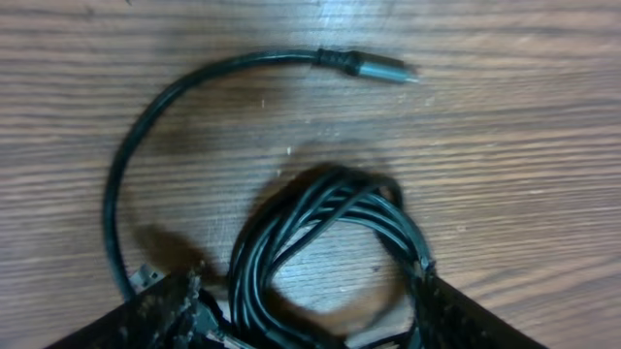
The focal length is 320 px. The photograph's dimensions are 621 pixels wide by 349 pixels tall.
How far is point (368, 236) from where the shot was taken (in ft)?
0.513

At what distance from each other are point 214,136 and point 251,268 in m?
0.059

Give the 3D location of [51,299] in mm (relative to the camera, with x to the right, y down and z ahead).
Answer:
(-120, 57, 144)

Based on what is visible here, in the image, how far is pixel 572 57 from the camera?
14.0cm

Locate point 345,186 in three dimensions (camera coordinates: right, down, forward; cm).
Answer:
(1.5, 0.5, 13.5)

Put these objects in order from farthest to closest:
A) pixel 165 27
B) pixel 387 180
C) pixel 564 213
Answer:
pixel 564 213, pixel 387 180, pixel 165 27

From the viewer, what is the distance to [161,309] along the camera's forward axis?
7.5cm

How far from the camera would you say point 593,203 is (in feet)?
0.553

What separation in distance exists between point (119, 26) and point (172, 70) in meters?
0.022

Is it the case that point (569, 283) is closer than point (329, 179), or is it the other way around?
point (329, 179)

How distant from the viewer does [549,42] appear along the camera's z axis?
0.136 meters

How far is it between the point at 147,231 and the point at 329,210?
0.266 ft

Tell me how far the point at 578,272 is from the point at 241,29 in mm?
226

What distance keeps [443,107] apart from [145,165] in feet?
0.429

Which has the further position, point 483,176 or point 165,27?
point 483,176

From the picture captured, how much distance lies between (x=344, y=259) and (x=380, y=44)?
10.1cm

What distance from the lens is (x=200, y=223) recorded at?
0.142 m

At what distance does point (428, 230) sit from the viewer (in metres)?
0.160

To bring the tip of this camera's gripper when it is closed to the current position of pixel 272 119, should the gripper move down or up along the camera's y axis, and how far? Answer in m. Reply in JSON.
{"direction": "up", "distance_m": 0.057}

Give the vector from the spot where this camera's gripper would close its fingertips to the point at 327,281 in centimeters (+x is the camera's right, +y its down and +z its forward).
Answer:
(0.9, 2.1, 6.7)

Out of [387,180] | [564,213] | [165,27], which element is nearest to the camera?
[165,27]

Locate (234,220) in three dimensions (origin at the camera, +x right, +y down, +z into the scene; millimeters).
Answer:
(-35, 21, 144)

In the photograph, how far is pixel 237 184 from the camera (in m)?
0.138

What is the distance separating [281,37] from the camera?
0.121 metres

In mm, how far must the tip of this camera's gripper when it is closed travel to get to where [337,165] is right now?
61

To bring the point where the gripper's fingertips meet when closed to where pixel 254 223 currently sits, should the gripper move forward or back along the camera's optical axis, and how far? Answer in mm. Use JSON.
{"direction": "forward", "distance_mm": 48}

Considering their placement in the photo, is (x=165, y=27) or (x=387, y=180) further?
(x=387, y=180)
